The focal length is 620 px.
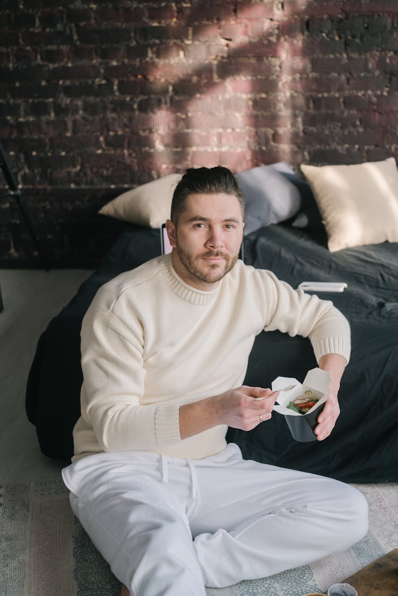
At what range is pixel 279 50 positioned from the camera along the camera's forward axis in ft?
12.9

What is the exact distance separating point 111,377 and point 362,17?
10.6ft

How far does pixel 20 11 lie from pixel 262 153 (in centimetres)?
182

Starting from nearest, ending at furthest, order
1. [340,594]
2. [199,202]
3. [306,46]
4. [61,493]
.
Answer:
[340,594]
[199,202]
[61,493]
[306,46]

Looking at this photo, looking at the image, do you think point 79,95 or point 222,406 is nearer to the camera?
point 222,406

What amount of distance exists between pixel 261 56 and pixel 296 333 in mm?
2564

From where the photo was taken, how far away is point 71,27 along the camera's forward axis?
4.02 m

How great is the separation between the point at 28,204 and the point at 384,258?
2.61 metres

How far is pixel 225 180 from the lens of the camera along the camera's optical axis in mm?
1610

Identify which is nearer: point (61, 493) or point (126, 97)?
point (61, 493)

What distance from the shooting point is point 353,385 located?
2031 mm

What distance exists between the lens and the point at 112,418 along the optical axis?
1506mm

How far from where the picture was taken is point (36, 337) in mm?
3377

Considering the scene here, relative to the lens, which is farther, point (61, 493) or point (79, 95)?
point (79, 95)

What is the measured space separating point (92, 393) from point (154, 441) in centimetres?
19

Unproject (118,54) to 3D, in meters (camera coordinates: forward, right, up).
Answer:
(4.04, -0.53, 1.58)

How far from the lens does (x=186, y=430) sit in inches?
59.4

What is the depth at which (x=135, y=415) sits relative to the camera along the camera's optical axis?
58.9 inches

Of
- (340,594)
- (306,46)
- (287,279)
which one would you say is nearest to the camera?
(340,594)

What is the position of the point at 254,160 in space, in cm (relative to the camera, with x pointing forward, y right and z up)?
(418, 38, 92)

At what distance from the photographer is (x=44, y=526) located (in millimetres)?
1931

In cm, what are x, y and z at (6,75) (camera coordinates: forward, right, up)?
(413, -128, 148)

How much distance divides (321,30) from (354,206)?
1349 mm
